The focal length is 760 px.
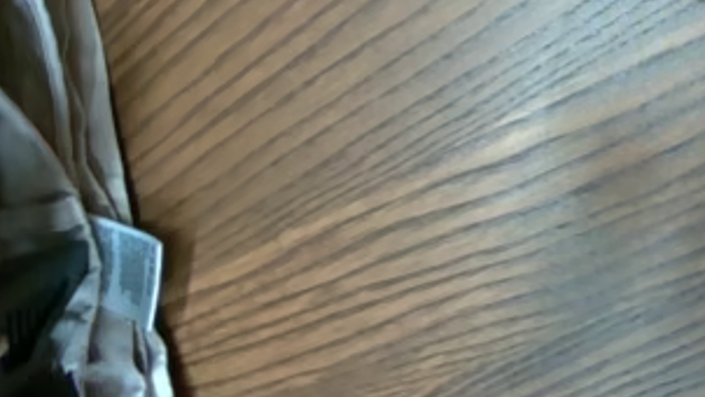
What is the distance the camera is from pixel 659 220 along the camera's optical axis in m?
0.23

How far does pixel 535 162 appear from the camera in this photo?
245mm

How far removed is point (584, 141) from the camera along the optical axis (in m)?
0.24

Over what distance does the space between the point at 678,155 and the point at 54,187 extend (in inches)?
9.14

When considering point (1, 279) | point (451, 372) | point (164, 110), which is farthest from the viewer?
point (164, 110)

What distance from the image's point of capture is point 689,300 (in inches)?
9.13

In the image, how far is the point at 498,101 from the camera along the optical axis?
247mm

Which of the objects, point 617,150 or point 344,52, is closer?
point 617,150

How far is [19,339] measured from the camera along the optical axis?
27.1 cm

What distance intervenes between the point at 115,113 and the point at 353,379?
143 mm

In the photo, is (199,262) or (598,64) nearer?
(598,64)

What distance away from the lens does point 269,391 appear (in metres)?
0.31

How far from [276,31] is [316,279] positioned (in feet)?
0.30

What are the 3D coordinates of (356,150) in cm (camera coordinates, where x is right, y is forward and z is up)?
(0.2, 27.3, 1.7)

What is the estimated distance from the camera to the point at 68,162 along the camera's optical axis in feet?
1.04

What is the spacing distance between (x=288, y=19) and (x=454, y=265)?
0.11m

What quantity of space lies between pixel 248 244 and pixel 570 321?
0.12 meters

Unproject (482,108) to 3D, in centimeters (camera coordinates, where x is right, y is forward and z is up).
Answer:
(4.4, 25.0, 3.0)

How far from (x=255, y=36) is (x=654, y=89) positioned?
0.473 ft

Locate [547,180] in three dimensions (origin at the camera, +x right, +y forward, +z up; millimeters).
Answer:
(64, 245, 6)

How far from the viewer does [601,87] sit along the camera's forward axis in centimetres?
23.1

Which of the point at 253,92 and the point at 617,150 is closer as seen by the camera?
the point at 617,150

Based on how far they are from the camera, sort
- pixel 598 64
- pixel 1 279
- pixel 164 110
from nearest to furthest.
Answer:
pixel 598 64
pixel 1 279
pixel 164 110
